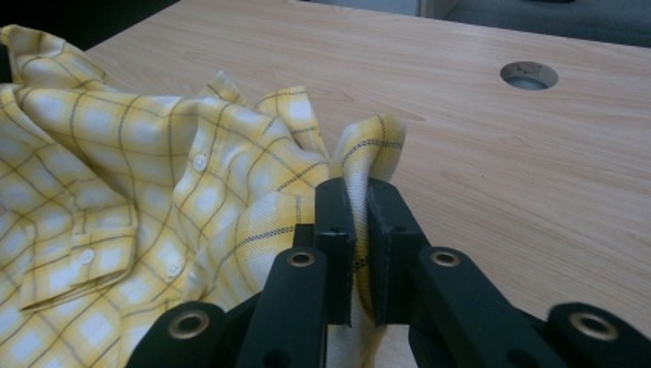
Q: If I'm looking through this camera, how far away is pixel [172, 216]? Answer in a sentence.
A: From the viewpoint of this photo, pixel [172, 216] is 20.3 cm away.
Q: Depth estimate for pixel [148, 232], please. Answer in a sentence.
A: Measured from the camera, pixel [148, 232] is 20.8 cm away.
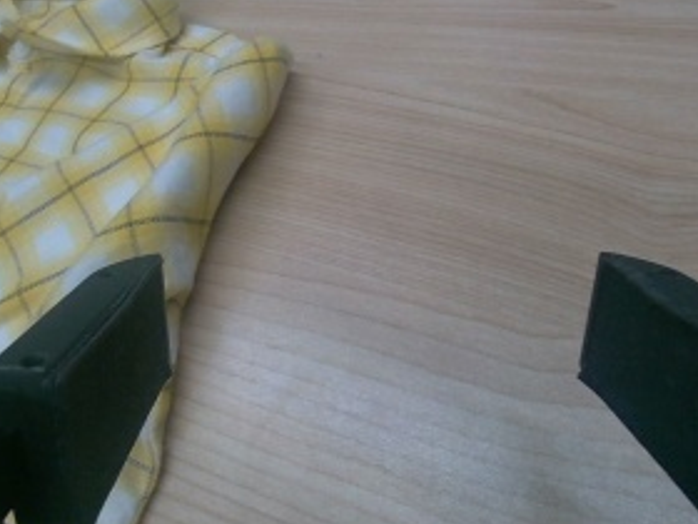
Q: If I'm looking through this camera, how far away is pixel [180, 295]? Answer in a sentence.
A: From the viewpoint of this photo, pixel [180, 295] is 16.6 cm away.
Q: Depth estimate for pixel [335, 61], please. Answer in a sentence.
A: Measured from the camera, pixel [335, 61] is 23.3 cm away.
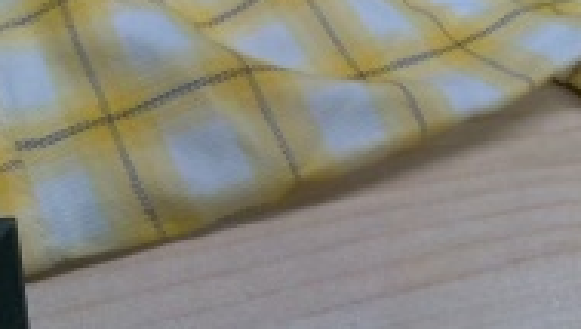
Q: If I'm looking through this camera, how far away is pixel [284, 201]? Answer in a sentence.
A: From the viewpoint of this photo, pixel [284, 201] is 14.4 cm away.
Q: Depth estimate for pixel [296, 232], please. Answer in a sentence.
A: Measured from the camera, pixel [296, 232] is 14.0 cm away.
